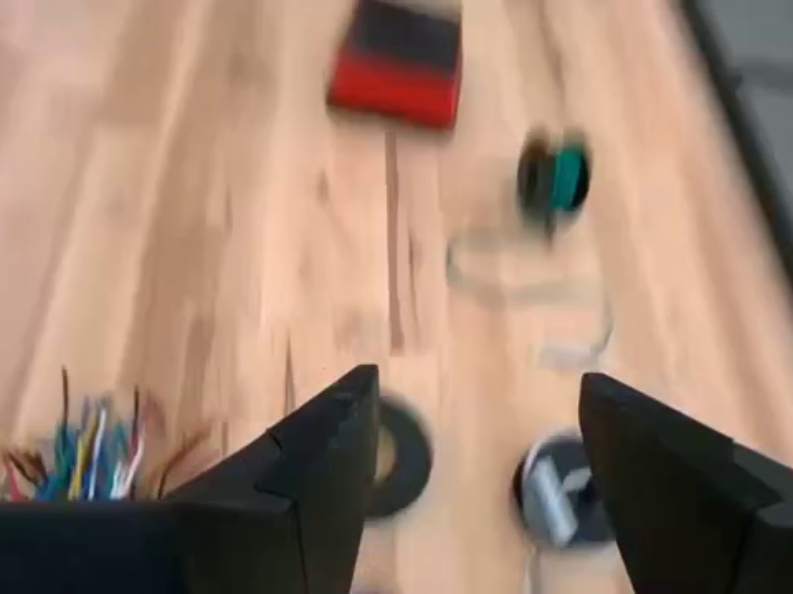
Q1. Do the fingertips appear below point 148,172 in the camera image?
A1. yes

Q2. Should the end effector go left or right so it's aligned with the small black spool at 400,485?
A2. left

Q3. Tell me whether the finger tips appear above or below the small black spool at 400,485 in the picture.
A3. above

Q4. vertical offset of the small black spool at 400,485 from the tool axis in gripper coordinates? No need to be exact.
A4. down by 16 centimeters

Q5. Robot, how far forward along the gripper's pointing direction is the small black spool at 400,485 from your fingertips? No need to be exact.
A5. 16 centimeters

